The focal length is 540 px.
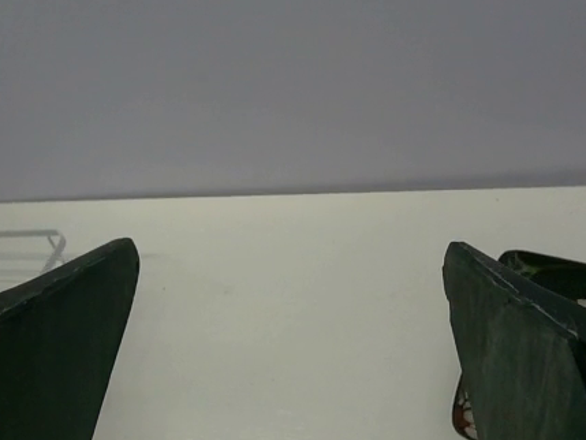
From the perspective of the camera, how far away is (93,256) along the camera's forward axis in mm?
130

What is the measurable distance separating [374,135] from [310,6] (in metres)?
0.165

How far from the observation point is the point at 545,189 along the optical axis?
1.920 feet

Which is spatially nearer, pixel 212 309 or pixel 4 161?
pixel 212 309

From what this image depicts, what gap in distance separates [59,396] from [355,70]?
0.473m

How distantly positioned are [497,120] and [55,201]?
62.7cm

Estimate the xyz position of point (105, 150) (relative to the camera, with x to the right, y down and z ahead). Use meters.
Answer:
(-0.245, -0.091, 0.704)

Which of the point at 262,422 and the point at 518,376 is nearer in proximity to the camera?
the point at 518,376

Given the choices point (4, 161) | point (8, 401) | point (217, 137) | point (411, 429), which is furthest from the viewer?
point (4, 161)

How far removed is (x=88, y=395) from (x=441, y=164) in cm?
53.4

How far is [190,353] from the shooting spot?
1.855 ft

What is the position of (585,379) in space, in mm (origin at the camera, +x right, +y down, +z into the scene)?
(40, 22, 73)

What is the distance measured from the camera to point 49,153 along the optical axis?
73.4 centimetres

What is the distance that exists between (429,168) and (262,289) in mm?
232

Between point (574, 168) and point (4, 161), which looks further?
point (4, 161)

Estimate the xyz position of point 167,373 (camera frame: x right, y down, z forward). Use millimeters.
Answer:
(-127, 155, 556)

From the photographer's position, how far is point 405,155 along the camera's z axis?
601 mm

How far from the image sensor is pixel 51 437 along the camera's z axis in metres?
0.106

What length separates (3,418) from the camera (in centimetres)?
9.0

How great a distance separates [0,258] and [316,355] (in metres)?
0.484

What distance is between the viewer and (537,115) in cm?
52.5

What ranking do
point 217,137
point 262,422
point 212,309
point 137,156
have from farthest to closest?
point 137,156 > point 217,137 > point 212,309 > point 262,422

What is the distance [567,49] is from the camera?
18.36 inches
